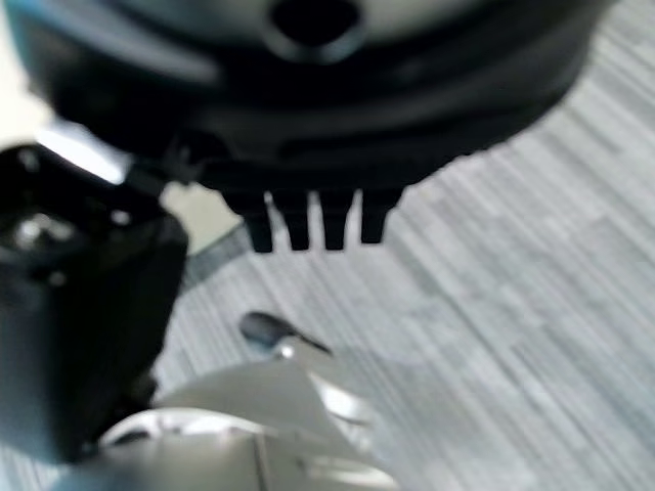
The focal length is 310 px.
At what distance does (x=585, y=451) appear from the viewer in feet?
1.631

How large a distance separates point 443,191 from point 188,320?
1.952 ft

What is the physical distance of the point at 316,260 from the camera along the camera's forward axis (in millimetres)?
637

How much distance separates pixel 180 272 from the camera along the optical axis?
7.6 cm

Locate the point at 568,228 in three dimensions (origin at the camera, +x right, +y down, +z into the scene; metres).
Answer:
(0.461, -0.052, 0.590)

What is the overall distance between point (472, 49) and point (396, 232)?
604mm

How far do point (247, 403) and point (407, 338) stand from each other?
50.1cm

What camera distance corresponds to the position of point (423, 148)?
61 millimetres

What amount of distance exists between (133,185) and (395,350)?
57.5cm

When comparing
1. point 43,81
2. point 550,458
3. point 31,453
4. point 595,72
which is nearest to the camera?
point 43,81

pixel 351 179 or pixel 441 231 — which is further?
pixel 441 231

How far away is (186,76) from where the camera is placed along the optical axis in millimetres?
44

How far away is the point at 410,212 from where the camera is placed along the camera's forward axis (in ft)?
2.108

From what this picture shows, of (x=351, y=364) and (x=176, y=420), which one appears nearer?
(x=176, y=420)

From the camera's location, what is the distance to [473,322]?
572 mm

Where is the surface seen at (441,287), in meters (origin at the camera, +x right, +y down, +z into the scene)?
(0.221, 0.062, 0.595)

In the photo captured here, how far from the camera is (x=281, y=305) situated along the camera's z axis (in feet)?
2.038

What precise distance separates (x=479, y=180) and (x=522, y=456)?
1.660 feet

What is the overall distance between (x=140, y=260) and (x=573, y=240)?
28.53 inches

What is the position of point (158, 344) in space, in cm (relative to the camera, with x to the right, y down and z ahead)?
(-5.4, 2.8, 9.9)

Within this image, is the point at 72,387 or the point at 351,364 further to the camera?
the point at 351,364

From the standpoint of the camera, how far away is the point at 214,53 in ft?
0.139

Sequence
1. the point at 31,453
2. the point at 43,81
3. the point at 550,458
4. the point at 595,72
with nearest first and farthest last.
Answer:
1. the point at 43,81
2. the point at 31,453
3. the point at 550,458
4. the point at 595,72
